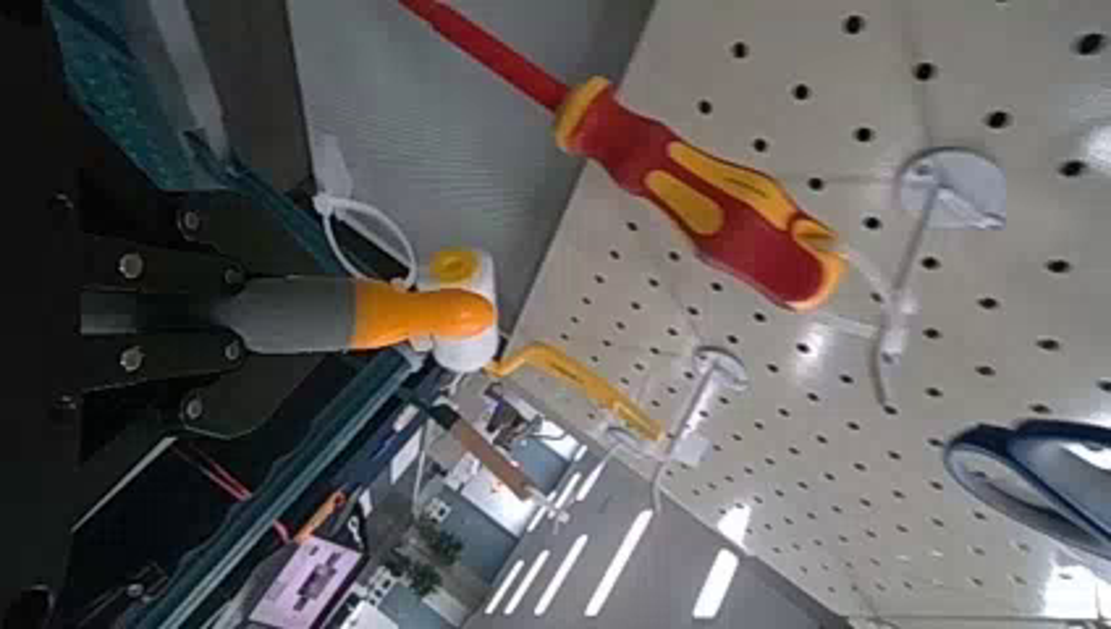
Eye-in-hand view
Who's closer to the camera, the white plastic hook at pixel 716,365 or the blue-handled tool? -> The blue-handled tool.
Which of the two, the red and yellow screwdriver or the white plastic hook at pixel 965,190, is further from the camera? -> The white plastic hook.
